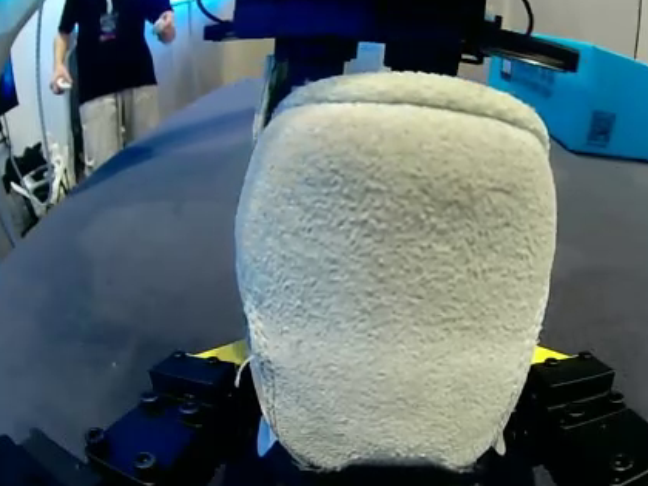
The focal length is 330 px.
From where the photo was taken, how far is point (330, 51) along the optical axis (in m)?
0.094

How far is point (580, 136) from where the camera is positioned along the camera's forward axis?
0.288 m

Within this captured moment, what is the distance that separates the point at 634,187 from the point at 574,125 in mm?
111

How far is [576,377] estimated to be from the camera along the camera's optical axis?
0.058m

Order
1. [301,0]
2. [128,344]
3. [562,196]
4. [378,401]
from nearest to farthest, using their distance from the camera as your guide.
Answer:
1. [378,401]
2. [301,0]
3. [128,344]
4. [562,196]

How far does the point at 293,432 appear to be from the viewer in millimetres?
66

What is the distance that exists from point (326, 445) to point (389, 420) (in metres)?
0.017

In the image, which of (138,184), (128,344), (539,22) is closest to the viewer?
(128,344)

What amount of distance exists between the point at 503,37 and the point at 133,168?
1.362ft

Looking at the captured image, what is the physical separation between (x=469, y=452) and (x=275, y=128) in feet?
0.275

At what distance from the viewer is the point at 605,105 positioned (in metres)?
0.253

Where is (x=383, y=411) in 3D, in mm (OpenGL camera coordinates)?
(11, -35, -60)

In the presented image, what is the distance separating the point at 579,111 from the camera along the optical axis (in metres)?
0.276

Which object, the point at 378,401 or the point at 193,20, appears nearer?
the point at 378,401

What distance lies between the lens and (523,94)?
41.0cm

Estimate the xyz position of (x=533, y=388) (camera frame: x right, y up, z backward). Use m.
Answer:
(0.051, -0.039, -0.064)

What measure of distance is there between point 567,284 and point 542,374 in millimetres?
125

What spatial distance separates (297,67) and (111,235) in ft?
0.761

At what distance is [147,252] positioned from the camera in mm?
218

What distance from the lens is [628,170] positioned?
261 millimetres

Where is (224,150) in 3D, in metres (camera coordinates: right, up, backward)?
(-0.121, 0.106, -0.363)

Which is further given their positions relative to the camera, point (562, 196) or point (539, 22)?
point (539, 22)

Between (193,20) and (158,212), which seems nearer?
(158,212)
